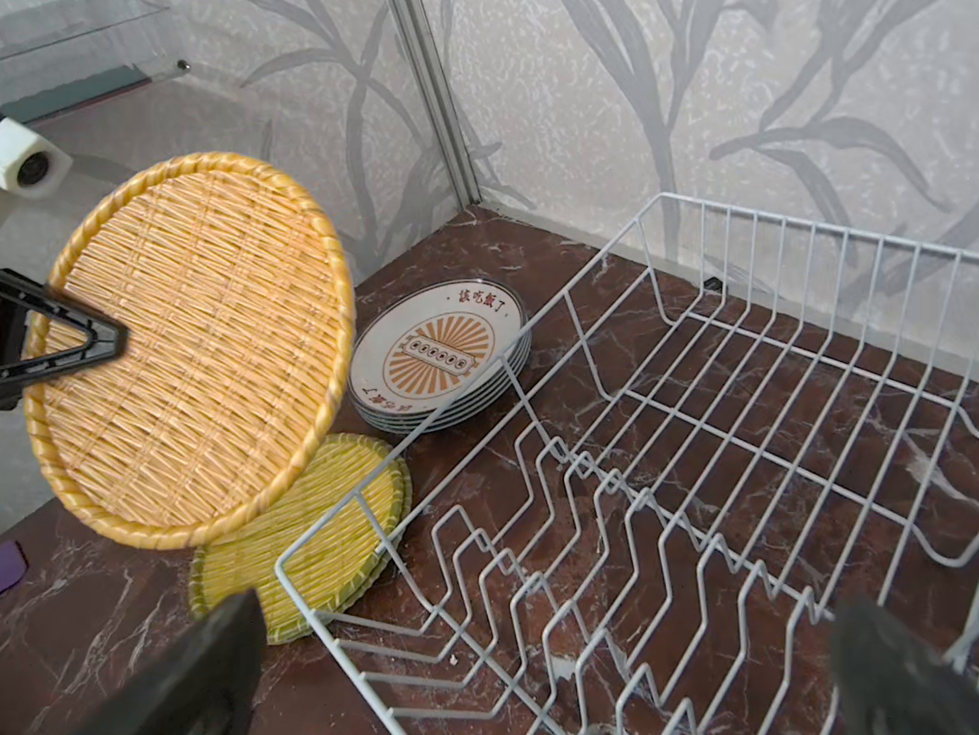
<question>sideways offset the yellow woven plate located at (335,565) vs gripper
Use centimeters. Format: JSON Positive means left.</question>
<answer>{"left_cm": 16.4}</answer>
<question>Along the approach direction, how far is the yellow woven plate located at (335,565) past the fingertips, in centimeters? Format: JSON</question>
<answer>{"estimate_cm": 25.0}</answer>
